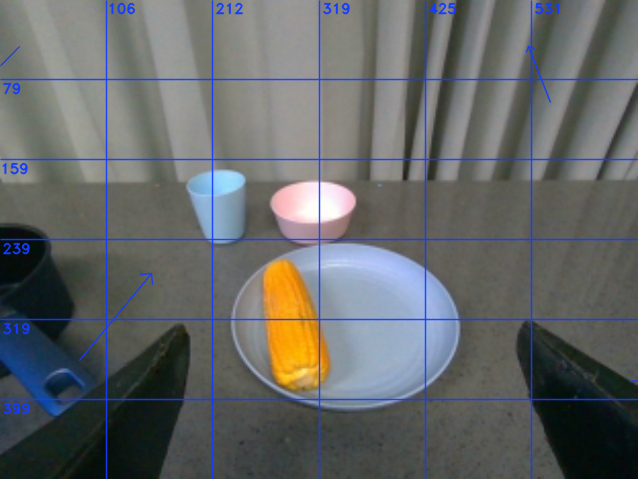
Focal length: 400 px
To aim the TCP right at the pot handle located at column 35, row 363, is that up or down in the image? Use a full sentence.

Seen from the hand camera, aiming at the pot handle located at column 35, row 363 calls for a shift down.

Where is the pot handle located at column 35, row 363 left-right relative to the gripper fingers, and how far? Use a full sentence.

Measured left/right from the fingertips, the pot handle located at column 35, row 363 sits 8.0 inches to the left.

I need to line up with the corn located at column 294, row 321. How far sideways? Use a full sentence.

The lateral move that lines the hand up with the corn located at column 294, row 321 is 1.2 inches to the left.

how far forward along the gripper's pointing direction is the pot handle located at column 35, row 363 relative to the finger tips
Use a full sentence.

The along-axis distance from the fingertips to the pot handle located at column 35, row 363 works out to 4.6 inches.

